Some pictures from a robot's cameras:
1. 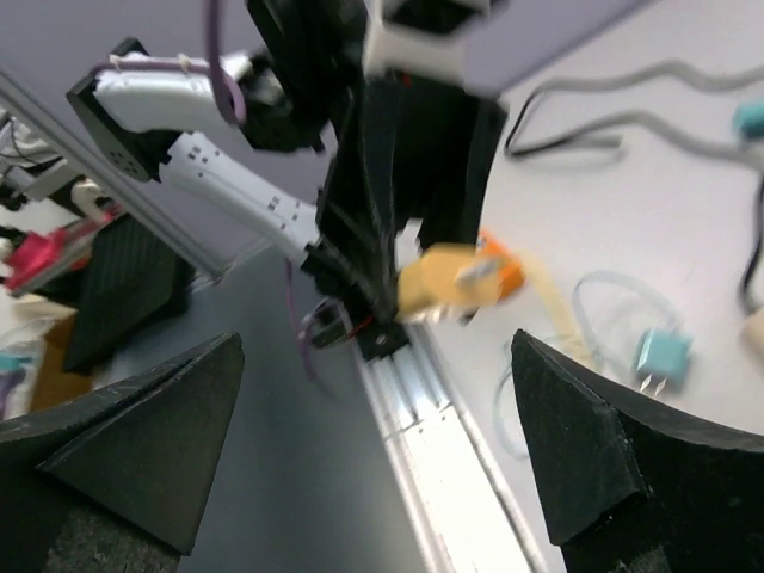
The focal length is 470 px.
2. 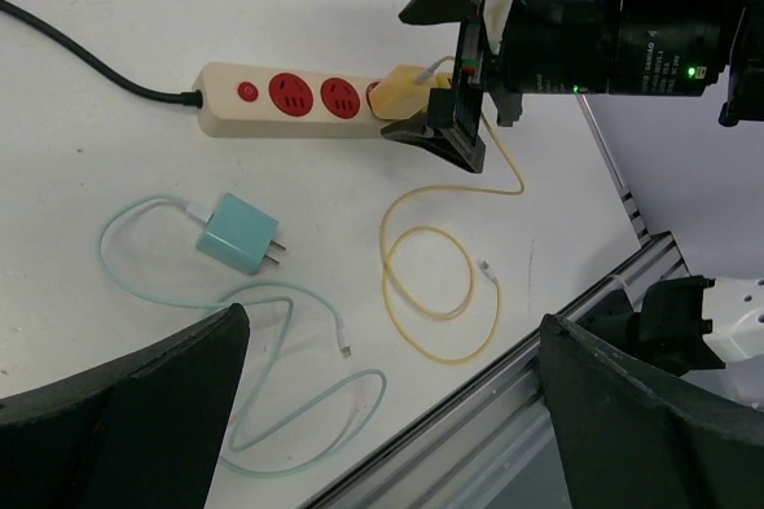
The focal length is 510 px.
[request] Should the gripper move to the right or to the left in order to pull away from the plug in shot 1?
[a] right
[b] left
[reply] [b] left
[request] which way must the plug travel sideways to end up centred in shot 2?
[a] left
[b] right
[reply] [b] right
